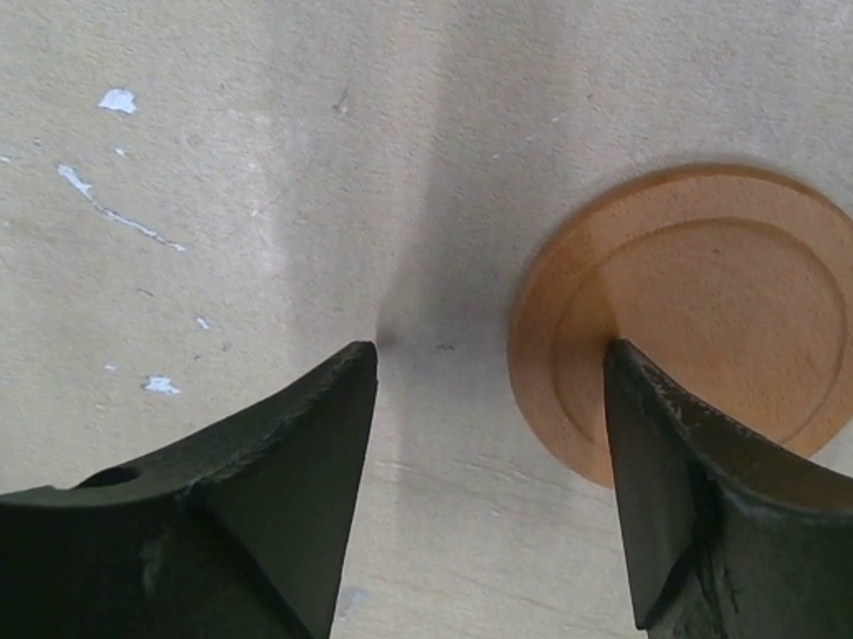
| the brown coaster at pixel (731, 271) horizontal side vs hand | Right |
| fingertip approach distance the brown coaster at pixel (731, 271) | 1.1 cm |
